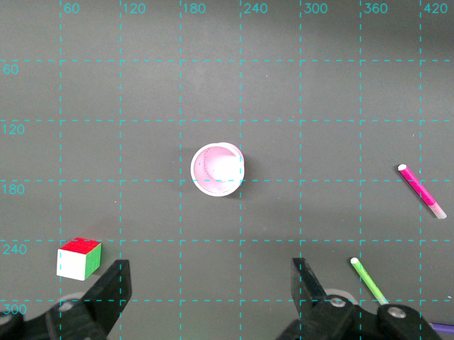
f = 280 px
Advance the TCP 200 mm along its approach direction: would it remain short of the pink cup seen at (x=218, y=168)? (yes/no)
yes
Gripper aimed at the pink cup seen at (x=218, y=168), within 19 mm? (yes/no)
no
